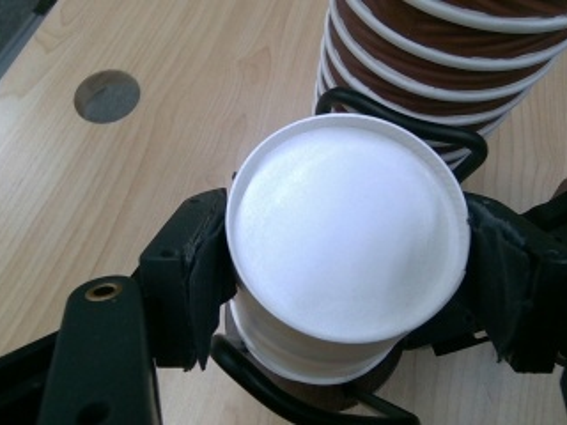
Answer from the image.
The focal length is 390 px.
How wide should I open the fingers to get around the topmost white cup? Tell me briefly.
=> Around 5.5 cm across.
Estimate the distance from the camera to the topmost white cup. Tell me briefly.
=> Estimated at 8.8 cm.
